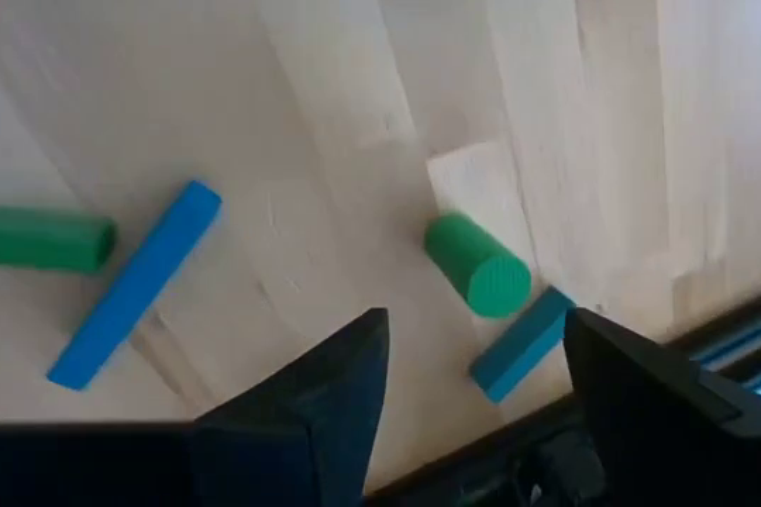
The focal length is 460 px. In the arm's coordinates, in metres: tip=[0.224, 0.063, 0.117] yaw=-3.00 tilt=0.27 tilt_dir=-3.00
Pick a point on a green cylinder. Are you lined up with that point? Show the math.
Green cylinder: pixel (475, 265)
Where the gripper would land: (393, 203)
Offset right in the picture ≈ 0.024 m
Offset up in the picture ≈ -0.014 m
Picture right, in the arm's axes = (cos(yaw), sin(yaw)) = (cos(-3.00), sin(-3.00)) = (-0.990, -0.141)
Picture up, in the arm's axes = (-sin(yaw), cos(yaw)) = (0.141, -0.990)
Move = offset right × picture right + offset up × picture up = 0.024 × (-0.990, -0.141) + (-0.014) × (0.141, -0.990) = (-0.026, 0.010) m
Goal = tip + move = (0.224, 0.063) + (-0.026, 0.010) = (0.198, 0.073) m
Length of the move = √((-0.026)² + 0.010²) = 0.028 m
Lined up (within 0.02 m)? 0.028 ≥ 0.02, so no
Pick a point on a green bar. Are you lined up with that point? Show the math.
Green bar: pixel (48, 235)
Where the gripper would land: (393, 203)
Offset right in the picture ≈ -0.131 m
Offset up in the picture ≈ 0.004 m
Picture right, in the arm's axes = (cos(yaw), sin(yaw)) = (cos(-3.00), sin(-3.00)) = (-0.990, -0.141)
Picture up, in the arm's axes = (-sin(yaw), cos(yaw)) = (0.141, -0.990)
Move = offset right × picture right + offset up × picture up = -0.131 × (-0.990, -0.141) + 0.004 × (0.141, -0.990) = (0.130, 0.015) m
Goal = tip + move = (0.224, 0.063) + (0.130, 0.015) = (0.354, 0.078) m
Length of the move = √(0.130² + 0.015²) = 0.131 m
Lined up (within 0.02 m)? 0.131 ≥ 0.02, so no
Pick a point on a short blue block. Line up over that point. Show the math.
Short blue block: pixel (523, 342)
Where the gripper would land: (393, 203)
Offset right in the picture ≈ 0.071 m
Offset up in the picture ≈ -0.084 m
Picture right, in the arm's axes = (cos(yaw), sin(yaw)) = (cos(-3.00), sin(-3.00)) = (-0.990, -0.141)
Picture up, in the arm's axes = (-sin(yaw), cos(yaw)) = (0.141, -0.990)
Move = offset right × picture right + offset up × picture up = 0.071 × (-0.990, -0.141) + (-0.084) × (0.141, -0.990) = (-0.082, 0.073) m
Goal = tip + move = (0.224, 0.063) + (-0.082, 0.073) = (0.142, 0.136) m
Length of the move = √((-0.082)² + 0.073²) = 0.110 m
Lined up before the move (within 0.02 m)? 0.110 ≥ 0.02, so no
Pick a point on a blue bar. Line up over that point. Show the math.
Blue bar: pixel (131, 304)
Where the gripper would land: (393, 203)
Offset right in the picture ≈ -0.108 m
Offset up in the picture ≈ -0.024 m
Picture right, in the arm's axes = (cos(yaw), sin(yaw)) = (cos(-3.00), sin(-3.00)) = (-0.990, -0.141)
Picture up, in the arm's axes = (-sin(yaw), cos(yaw)) = (0.141, -0.990)
Move = offset right × picture right + offset up × picture up = -0.108 × (-0.990, -0.141) + (-0.024) × (0.141, -0.990) = (0.104, 0.039) m
Goal = tip + move = (0.224, 0.063) + (0.104, 0.039) = (0.328, 0.102) m
Length of the move = √(0.104² + 0.039²) = 0.111 m
Lined up before the move (within 0.02 m)? 0.111 ≥ 0.02, so no
